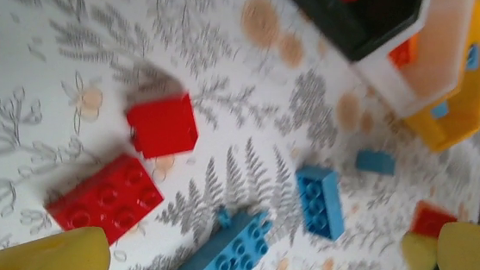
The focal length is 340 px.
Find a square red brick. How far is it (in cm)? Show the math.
Pixel: (161, 125)
Opposite edges: (156, 99), (168, 155)
Apparent span = sqrt((168 - 156)^2 + (155 - 99)^2) = 57 px
Real span: about 3.3 cm
Distance = focal length * real span / apparent span = 340 * 3.3 / 57 = 19.7 cm
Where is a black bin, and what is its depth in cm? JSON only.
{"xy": [385, 13], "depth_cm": 30.1}
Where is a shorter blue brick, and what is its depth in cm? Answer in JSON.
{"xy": [321, 201], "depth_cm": 29.5}
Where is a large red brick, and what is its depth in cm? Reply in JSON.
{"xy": [105, 198], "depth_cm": 17.0}
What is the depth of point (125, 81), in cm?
19.5
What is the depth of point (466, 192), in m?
0.68
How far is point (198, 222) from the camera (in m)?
0.23
